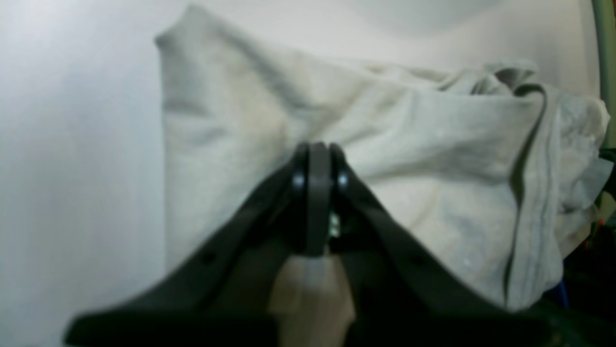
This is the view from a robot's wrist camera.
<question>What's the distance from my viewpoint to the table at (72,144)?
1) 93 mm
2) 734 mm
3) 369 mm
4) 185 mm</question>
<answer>1) 93 mm</answer>
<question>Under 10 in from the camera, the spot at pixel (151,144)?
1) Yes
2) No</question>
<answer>1) Yes</answer>
